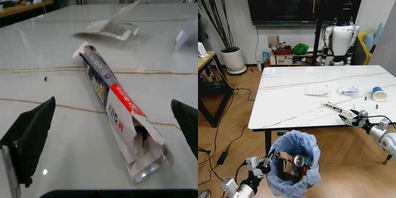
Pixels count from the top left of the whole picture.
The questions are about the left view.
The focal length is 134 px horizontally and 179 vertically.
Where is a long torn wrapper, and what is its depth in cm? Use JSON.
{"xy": [116, 103], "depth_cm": 11.5}
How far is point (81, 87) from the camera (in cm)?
18.6
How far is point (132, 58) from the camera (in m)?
0.24
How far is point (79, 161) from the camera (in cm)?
11.0
